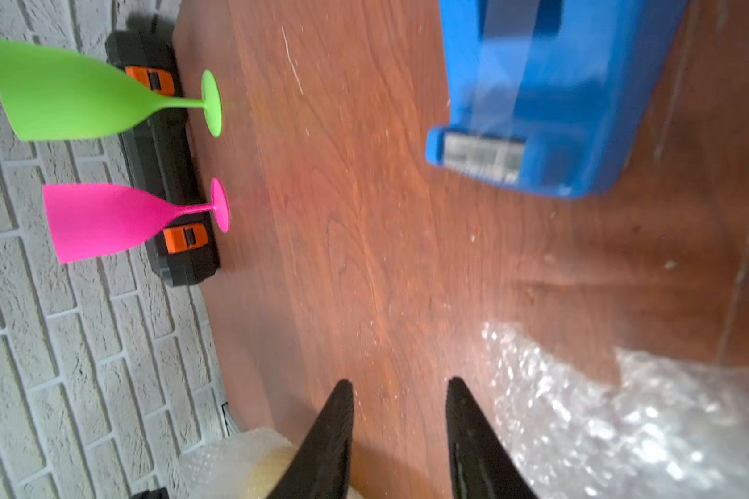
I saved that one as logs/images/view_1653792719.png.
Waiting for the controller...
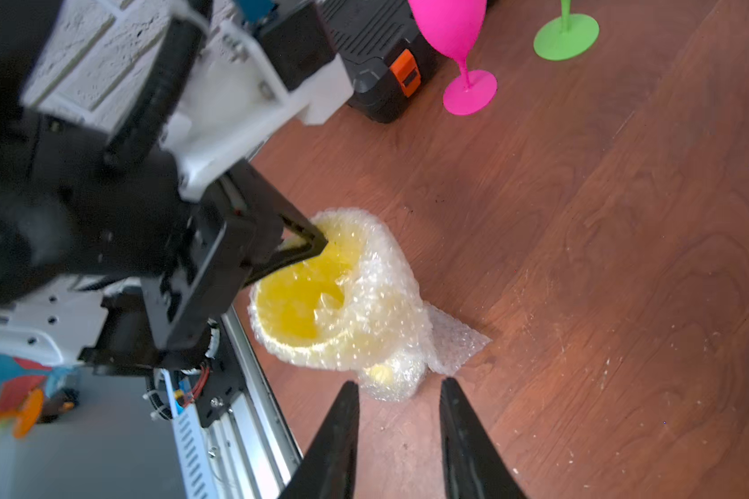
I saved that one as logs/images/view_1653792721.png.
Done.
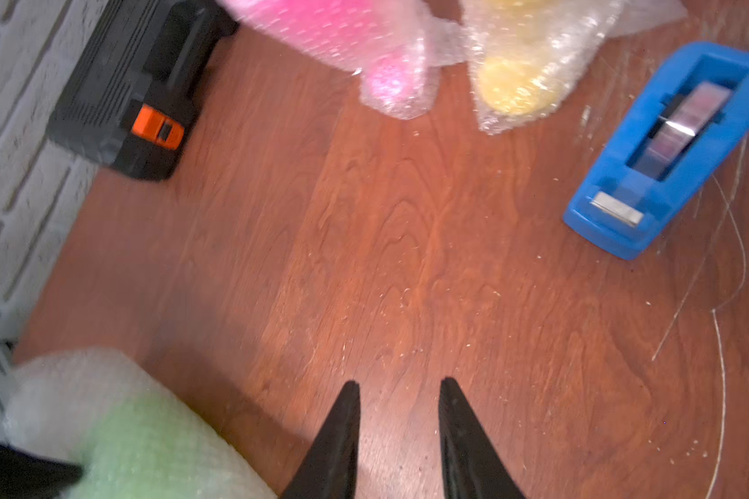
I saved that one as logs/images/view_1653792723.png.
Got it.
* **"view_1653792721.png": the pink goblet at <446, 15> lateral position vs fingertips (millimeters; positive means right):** +37
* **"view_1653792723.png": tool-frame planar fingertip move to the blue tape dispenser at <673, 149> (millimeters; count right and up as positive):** +148, +49
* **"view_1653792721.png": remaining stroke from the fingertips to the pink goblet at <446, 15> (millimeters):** 313
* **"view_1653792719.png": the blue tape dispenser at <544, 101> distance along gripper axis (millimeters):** 24
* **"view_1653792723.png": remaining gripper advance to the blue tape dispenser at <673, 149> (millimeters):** 111
